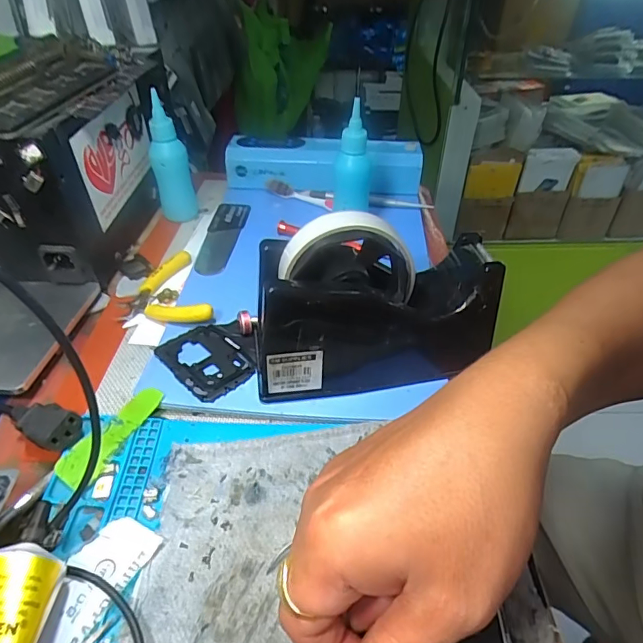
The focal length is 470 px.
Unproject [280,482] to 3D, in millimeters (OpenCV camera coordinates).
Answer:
(-23, 92, 270)

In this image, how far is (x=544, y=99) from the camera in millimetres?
1384

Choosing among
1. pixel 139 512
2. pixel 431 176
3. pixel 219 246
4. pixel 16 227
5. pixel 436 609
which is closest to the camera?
pixel 436 609

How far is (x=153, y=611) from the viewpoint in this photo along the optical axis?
222 mm

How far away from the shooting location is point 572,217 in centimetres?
107.2

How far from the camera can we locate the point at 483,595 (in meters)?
0.161

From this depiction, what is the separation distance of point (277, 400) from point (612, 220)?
3.580 ft

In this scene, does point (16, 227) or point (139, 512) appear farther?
point (16, 227)

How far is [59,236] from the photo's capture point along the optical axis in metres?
0.363

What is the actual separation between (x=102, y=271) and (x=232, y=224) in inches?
5.04

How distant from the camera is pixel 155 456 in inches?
10.92

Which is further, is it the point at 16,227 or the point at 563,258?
the point at 563,258

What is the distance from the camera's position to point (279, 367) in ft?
0.954

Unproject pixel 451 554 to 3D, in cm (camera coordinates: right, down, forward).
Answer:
(4.5, 8.0, 16.2)

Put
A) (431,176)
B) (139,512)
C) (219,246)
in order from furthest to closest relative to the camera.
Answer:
(431,176)
(219,246)
(139,512)

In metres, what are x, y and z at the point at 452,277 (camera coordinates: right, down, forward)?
(0.085, -0.028, 0.305)

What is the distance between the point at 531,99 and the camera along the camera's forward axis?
138.9cm

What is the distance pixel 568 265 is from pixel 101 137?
1112mm

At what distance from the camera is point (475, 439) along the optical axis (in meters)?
0.175

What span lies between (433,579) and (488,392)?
0.235 feet

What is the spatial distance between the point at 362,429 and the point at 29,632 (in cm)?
18.3

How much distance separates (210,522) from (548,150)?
103.4 centimetres

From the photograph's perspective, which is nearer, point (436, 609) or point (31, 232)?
point (436, 609)
